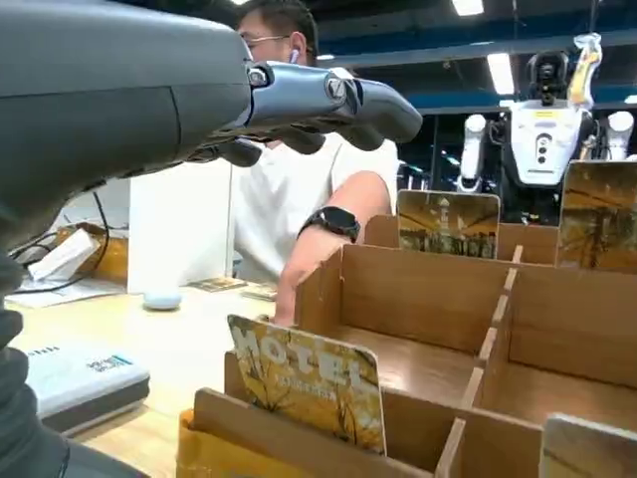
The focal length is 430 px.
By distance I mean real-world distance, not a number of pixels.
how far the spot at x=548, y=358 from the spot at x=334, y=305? around 0.11m
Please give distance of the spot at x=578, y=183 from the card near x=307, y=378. around 0.14m
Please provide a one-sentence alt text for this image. A dark robotic hand extends near a compartmented wooden box holding printed cards, with a person in a white shirt and a white robot in the background.
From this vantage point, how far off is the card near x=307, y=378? around 0.13m
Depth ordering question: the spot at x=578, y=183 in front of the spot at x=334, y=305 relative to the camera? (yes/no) yes
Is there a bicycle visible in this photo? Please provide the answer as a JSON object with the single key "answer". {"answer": "no"}
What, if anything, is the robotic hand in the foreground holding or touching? The robotic hand does not appear to be holding anything.
